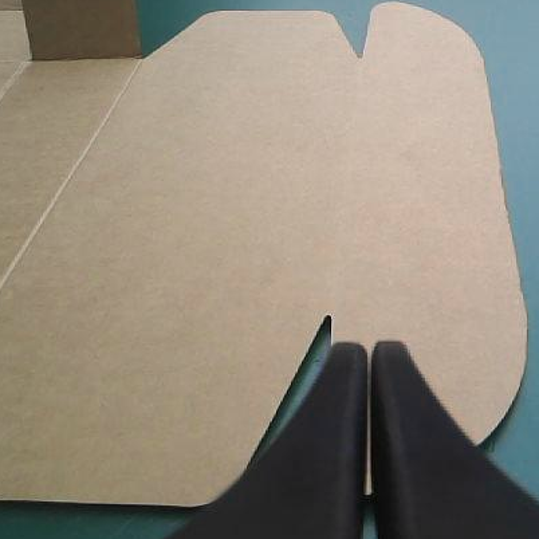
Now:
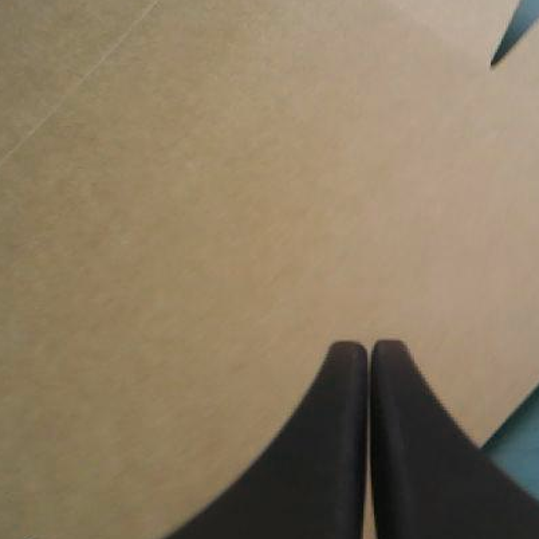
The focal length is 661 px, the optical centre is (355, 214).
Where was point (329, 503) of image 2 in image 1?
on the gripper
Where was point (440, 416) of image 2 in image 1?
on the gripper
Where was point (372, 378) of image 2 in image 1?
on the gripper
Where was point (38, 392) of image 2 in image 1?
out of view
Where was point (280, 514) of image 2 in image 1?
on the gripper
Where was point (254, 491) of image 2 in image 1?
on the gripper
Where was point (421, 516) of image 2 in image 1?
on the gripper
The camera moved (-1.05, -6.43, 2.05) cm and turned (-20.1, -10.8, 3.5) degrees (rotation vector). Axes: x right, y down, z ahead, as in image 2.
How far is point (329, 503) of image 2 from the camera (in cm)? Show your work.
Match in image 1: it moves with the camera, so can't triangulate
Depth ≈ 7.0 cm
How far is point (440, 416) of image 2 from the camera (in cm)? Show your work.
Match in image 1: it moves with the camera, so can't triangulate
Depth ≈ 9.2 cm
